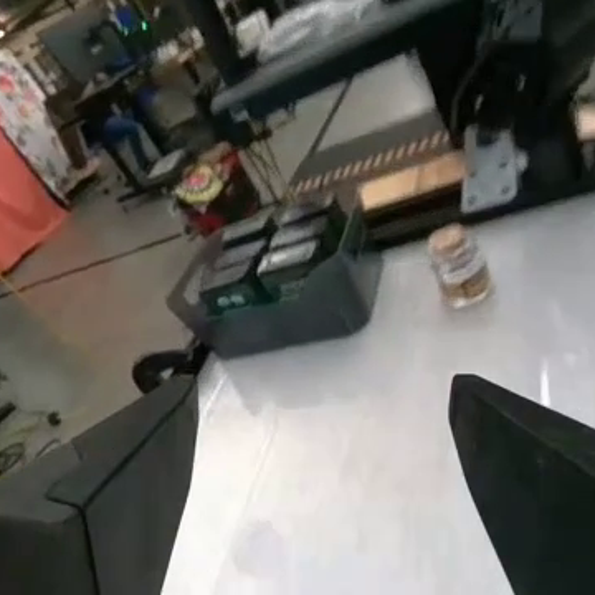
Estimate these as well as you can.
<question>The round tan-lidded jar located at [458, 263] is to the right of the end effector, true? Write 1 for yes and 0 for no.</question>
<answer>1</answer>
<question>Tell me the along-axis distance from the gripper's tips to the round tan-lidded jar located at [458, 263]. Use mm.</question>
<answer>314 millimetres forward.</answer>
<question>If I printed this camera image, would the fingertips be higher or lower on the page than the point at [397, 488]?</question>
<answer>Higher.</answer>
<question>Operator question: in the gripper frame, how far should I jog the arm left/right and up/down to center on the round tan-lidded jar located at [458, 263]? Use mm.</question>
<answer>133 millimetres right and 60 millimetres down.</answer>
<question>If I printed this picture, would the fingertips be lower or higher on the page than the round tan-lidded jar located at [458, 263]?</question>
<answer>Lower.</answer>
